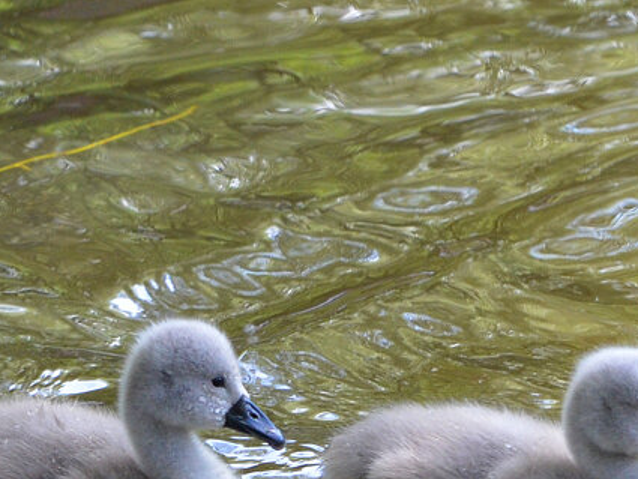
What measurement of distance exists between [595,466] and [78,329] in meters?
2.55

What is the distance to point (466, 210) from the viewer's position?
13.5 m

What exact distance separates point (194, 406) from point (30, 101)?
220 inches

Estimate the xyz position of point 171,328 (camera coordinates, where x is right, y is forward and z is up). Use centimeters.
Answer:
(-32, 971, -19)

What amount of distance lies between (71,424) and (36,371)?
4.64 feet

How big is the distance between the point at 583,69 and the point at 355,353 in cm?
409

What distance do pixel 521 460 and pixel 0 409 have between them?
1.23 meters

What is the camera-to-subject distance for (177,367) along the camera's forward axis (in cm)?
958

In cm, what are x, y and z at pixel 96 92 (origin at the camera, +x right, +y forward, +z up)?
(-76, 1526, 50)

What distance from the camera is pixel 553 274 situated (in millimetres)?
12586

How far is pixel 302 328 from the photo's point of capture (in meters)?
11.9

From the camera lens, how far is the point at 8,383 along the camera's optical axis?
450 inches

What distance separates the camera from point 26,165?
14.0 metres

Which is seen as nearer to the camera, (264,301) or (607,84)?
(264,301)

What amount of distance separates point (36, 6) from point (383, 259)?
14.2 feet

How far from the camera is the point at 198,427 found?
9.63 metres

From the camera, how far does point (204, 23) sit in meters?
16.6

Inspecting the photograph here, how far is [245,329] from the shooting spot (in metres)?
11.8

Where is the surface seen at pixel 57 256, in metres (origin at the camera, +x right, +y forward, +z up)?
(-0.75, 12.82, -0.05)

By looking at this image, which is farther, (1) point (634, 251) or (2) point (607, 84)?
(2) point (607, 84)
